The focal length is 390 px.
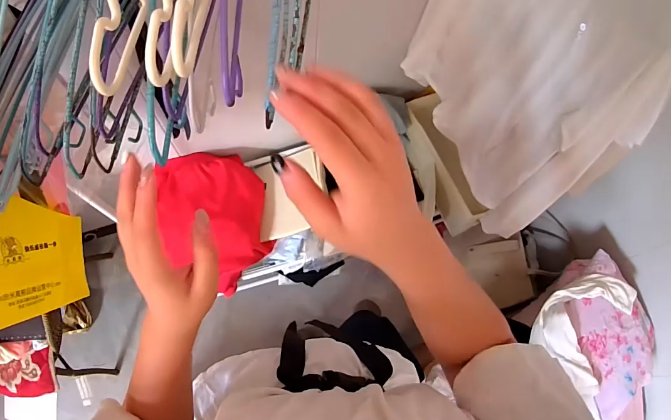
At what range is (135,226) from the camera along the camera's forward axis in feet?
0.719

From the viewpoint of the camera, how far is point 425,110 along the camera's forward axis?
1145mm

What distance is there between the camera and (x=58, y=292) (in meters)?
0.353

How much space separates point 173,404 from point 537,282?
129.6cm

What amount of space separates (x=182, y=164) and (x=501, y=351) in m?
0.907

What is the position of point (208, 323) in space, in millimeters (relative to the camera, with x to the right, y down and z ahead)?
(-430, 409, 1261)

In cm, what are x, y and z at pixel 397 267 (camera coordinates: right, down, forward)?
(4.6, 4.2, 27.5)

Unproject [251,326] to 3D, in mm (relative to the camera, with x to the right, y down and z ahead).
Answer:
(-288, 422, 1320)

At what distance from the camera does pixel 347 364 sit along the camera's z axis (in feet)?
1.498

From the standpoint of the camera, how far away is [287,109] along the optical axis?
0.638ft

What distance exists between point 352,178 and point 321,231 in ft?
0.134

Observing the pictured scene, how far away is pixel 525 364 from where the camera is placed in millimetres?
283

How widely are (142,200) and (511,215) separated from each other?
0.799 m

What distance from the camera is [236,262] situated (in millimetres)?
963

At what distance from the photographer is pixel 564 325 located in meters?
0.746

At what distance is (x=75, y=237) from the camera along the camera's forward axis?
407 mm
